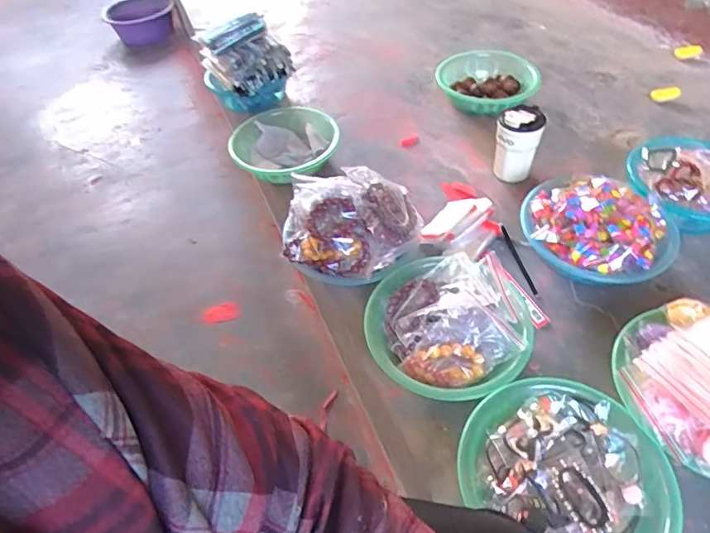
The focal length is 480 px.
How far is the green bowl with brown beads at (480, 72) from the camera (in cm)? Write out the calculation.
Opposite edges: (436, 82), (541, 82)
Physical span ≈ 25.4 cm
Apparent span = 541 - 436 = 105 px
Distance from the camera = focal length · physical span / apparent span = 480 · 25.4 / 105 = 116.1 cm
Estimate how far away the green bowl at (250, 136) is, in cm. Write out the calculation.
Opposite edges: (227, 142), (339, 142)
Physical span ≈ 25.1 cm
Apparent span = 339 - 227 = 112 px
Distance from the camera = focal length · physical span / apparent span = 480 · 25.1 / 112 = 107.6 cm
